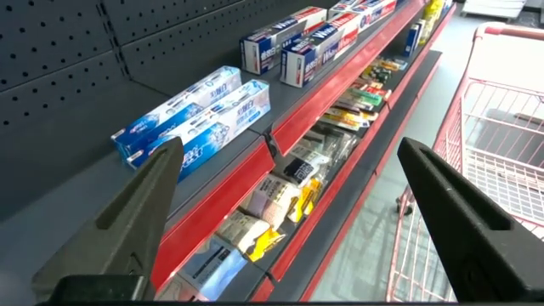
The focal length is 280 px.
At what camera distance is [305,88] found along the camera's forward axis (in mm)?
449

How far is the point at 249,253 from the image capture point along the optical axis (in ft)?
2.25

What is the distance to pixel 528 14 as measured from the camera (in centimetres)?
341.8

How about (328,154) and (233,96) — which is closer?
(233,96)

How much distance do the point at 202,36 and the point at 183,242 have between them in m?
0.49

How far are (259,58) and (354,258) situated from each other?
40.78 inches

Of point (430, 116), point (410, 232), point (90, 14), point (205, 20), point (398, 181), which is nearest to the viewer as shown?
point (90, 14)

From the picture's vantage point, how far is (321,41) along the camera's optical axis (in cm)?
44.8

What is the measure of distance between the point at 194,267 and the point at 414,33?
143.8cm

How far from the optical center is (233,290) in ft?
2.07

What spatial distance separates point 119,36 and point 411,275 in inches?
50.71

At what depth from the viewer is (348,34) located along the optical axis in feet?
1.74

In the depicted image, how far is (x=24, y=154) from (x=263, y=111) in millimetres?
325

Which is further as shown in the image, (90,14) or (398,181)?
(398,181)

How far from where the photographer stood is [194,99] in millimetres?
362

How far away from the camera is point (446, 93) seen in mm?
2215

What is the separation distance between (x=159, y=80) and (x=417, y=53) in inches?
57.02

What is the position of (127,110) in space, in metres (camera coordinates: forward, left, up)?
(0.437, 0.224, 0.075)

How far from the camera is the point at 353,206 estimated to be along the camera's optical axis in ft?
4.14

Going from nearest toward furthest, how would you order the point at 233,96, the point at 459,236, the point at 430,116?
the point at 459,236, the point at 233,96, the point at 430,116

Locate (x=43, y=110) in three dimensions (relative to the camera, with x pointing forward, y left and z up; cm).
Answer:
(42.4, 34.5, 7.3)

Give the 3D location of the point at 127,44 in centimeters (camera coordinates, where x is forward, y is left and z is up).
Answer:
(49.6, 25.4, 20.1)

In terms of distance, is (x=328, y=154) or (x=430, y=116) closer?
(x=328, y=154)
